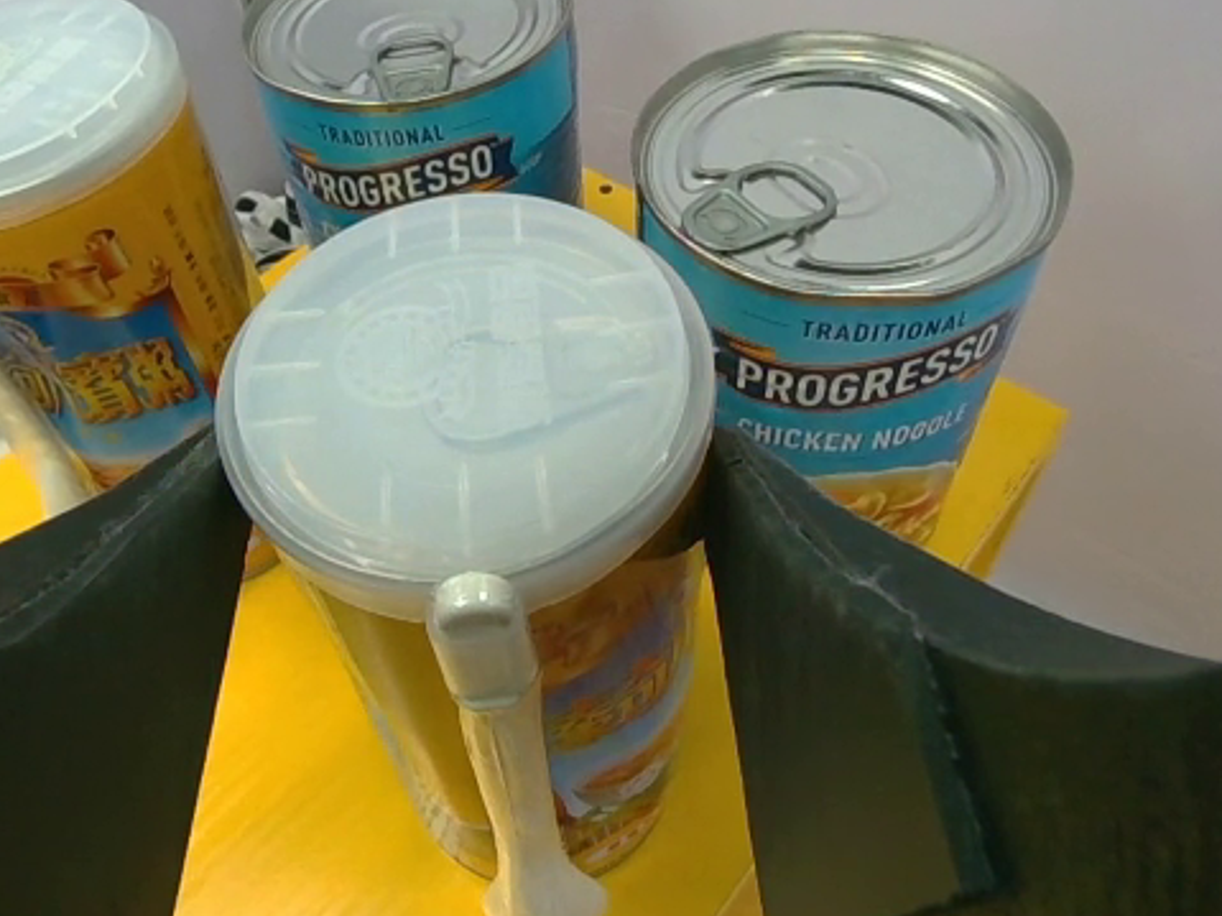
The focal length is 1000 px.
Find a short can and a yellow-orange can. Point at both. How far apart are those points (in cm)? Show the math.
Short can: at (855, 192), depth ≈ 19.7 cm
Yellow-orange can: at (29, 128), depth ≈ 17.5 cm
Offset across the image ≈ 15.4 cm
Depth offset = 19.7 − 17.5 = 2.2 cm
Total distance = √(offset across the image² + depth offset²) = √(15.4² + 2.2²) = 15.6 cm
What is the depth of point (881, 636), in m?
0.072
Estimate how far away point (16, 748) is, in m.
0.081
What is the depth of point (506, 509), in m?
0.113
